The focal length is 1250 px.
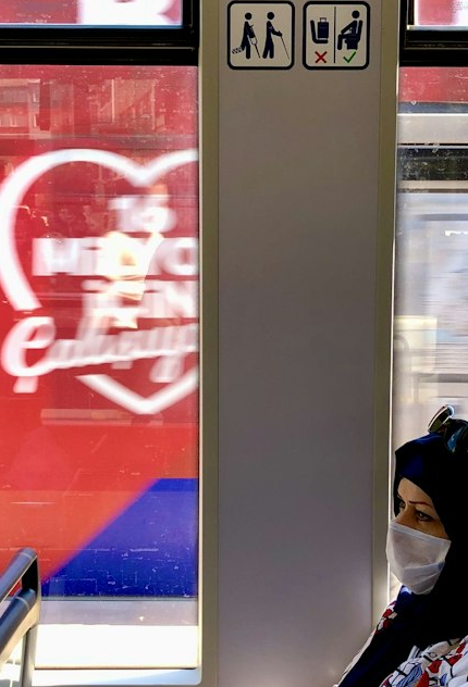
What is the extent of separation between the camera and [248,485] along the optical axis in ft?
9.08

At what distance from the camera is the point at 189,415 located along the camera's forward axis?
289 cm

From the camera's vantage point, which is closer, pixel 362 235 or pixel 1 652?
pixel 1 652

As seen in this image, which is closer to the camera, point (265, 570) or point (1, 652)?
point (1, 652)

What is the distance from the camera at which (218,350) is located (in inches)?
109

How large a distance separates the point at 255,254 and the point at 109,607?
2.96 ft

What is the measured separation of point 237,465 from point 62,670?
2.13 ft

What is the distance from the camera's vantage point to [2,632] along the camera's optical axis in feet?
7.29

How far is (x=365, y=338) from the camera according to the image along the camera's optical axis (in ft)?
9.00

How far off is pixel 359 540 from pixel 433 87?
3.35ft

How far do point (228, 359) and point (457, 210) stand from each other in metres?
0.62

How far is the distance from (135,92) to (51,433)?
0.80 m

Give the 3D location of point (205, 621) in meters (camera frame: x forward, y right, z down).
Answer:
(2.78, -0.06, 0.63)

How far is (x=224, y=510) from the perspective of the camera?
277 centimetres

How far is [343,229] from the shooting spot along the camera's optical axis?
273cm

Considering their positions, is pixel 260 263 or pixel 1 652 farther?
pixel 260 263

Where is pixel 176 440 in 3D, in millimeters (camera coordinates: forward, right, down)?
(2897, -132, 227)

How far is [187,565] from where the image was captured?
9.53 feet

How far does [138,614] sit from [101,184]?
1.00 m

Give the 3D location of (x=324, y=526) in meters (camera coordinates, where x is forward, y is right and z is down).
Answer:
(2.76, 0.20, 0.41)

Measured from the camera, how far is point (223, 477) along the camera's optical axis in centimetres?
277
